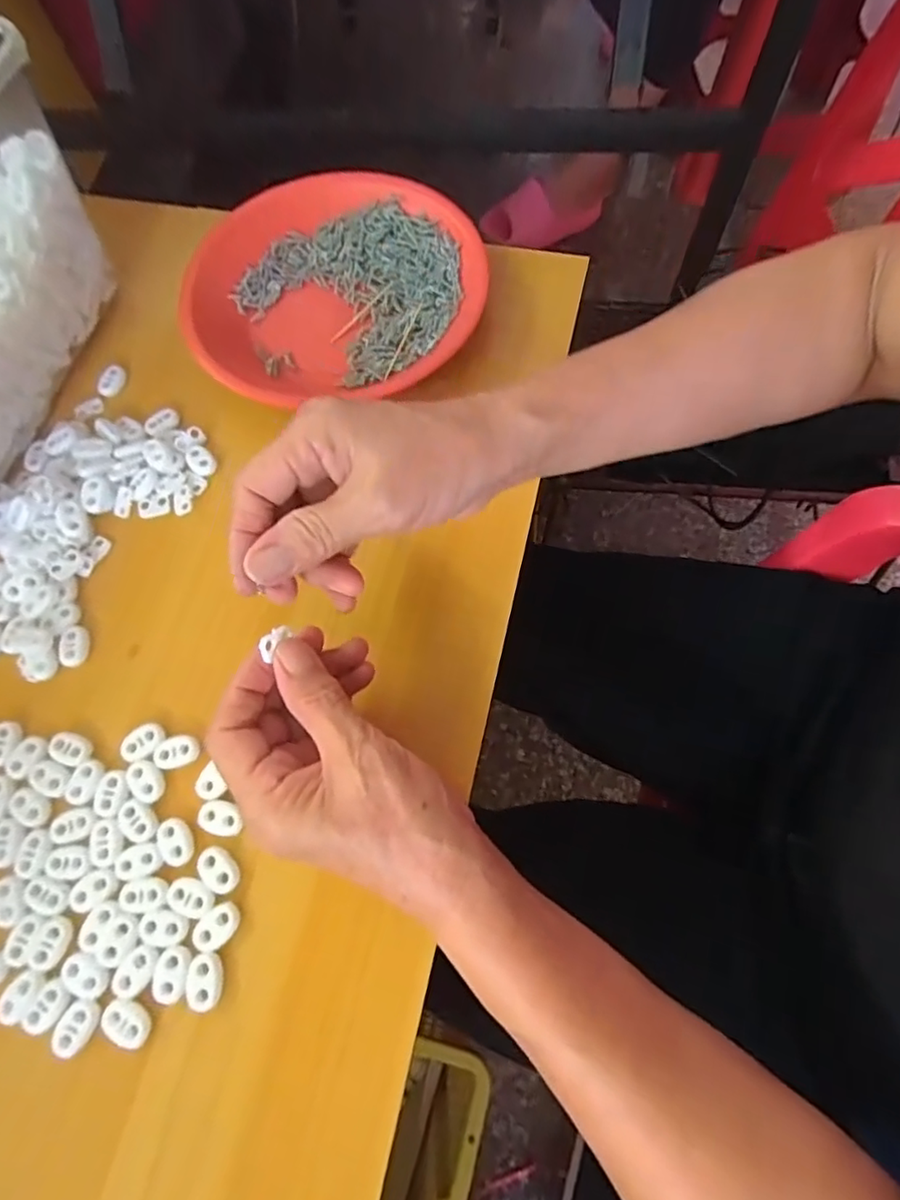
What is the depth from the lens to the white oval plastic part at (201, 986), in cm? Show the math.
Opposite edges: (209, 952), (199, 1013)
Physical size across the line of sight ~ 2.8 cm
Size in the image = sqrt((209 - 199)**2 + (1013 - 952)**2) = 62 px
Focal length ~ 580 px
Distance from the camera = focal length * physical size / size in the image = 580 * 2.8 / 62 = 26.2 cm
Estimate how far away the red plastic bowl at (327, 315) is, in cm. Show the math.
Opposite edges: (180, 289), (488, 289)
Physical size across the line of sight ~ 20.8 cm
Size in the image = 488 - 180 = 308 px
Distance from the camera = focal length * physical size / size in the image = 580 * 20.8 / 308 = 39.2 cm
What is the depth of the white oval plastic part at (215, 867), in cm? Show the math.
Opposite edges: (218, 846), (218, 895)
Physical size across the line of sight ~ 2.3 cm
Size in the image = 895 - 846 = 49 px
Distance from the camera = focal length * physical size / size in the image = 580 * 2.3 / 49 = 27.2 cm
